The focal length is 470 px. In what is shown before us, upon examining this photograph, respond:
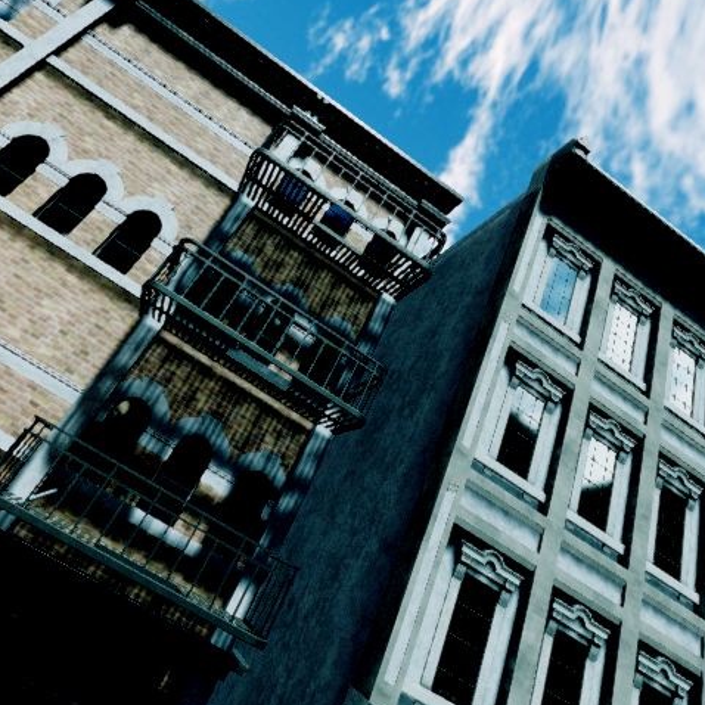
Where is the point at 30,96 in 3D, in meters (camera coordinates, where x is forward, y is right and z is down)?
(6.66, -5.02, -3.99)

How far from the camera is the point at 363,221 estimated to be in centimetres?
701

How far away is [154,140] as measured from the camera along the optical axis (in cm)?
737

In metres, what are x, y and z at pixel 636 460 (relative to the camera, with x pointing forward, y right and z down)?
(8.64, 4.80, 1.79)

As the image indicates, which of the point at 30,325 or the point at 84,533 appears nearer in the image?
the point at 84,533

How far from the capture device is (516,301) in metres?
8.33

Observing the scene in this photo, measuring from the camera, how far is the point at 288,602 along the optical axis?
9.06 metres

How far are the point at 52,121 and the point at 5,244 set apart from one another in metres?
2.20

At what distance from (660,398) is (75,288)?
10.0 m

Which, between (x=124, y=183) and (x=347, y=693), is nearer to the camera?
(x=347, y=693)

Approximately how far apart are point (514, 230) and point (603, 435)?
160 inches

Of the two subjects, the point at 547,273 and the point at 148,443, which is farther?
the point at 547,273

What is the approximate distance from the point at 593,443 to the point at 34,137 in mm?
10257

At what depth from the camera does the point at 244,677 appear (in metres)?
8.89

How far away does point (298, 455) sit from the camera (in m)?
7.13

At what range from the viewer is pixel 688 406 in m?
9.78

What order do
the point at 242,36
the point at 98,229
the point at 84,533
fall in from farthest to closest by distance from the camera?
the point at 242,36
the point at 98,229
the point at 84,533

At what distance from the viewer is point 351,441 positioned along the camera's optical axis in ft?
35.7

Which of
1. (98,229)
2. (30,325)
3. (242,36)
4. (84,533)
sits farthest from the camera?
(242,36)

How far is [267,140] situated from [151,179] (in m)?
2.06

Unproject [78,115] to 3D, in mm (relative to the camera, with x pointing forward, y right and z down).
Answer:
(6922, -4374, -3788)

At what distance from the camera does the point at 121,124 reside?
23.6 feet

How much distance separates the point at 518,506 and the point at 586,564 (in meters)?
1.42
